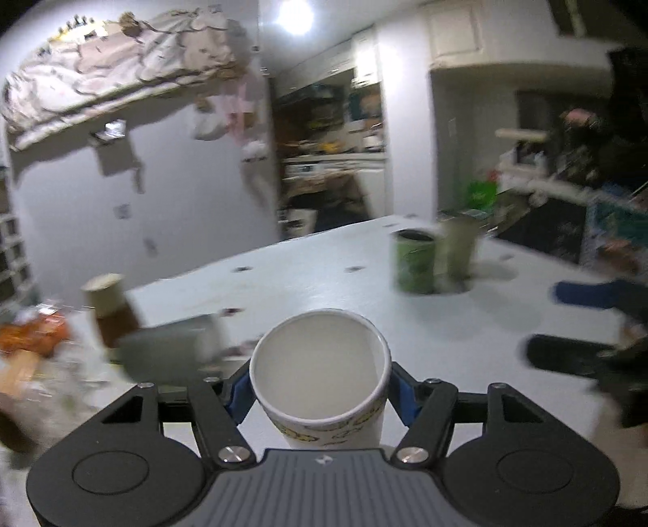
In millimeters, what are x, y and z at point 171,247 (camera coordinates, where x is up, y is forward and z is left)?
(201, 1116, 621)

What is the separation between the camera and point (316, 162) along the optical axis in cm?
275.8

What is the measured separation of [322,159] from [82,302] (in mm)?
2393

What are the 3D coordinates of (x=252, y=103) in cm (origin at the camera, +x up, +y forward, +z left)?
(80.9, 106.4, 30.3)

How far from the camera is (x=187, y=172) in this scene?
1047 mm

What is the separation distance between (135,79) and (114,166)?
352 mm

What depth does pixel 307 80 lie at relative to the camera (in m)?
2.46

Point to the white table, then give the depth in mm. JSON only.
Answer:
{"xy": [466, 324], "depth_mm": 361}

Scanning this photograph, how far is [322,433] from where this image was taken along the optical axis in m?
0.11

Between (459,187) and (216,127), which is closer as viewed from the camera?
(216,127)

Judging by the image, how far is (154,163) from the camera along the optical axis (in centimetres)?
95.5

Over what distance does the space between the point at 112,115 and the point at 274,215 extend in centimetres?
85.3

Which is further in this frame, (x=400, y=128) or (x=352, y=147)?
(x=352, y=147)

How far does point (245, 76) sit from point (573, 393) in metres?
1.40

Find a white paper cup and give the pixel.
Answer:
(324, 377)

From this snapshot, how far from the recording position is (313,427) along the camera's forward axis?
0.11m

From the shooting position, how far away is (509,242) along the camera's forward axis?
59.96 inches

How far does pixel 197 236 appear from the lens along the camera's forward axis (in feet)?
3.83
